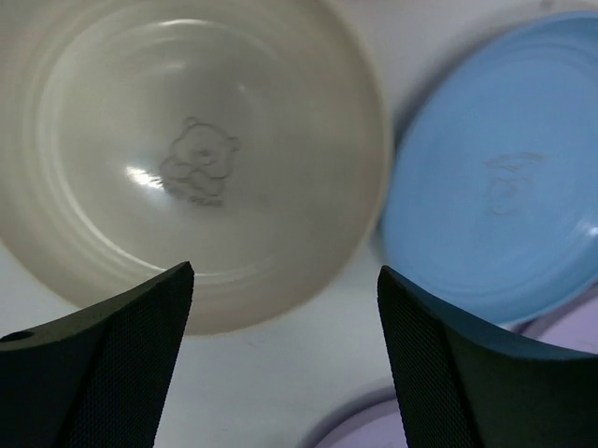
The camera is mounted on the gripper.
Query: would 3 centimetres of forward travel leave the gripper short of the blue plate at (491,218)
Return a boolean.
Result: True
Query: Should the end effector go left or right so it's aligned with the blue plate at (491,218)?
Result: Right
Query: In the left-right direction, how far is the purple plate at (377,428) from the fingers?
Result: 7.6 centimetres to the right
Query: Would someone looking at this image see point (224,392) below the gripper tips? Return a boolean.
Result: True
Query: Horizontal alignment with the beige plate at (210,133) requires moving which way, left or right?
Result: Left
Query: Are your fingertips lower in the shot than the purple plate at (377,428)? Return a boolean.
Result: False
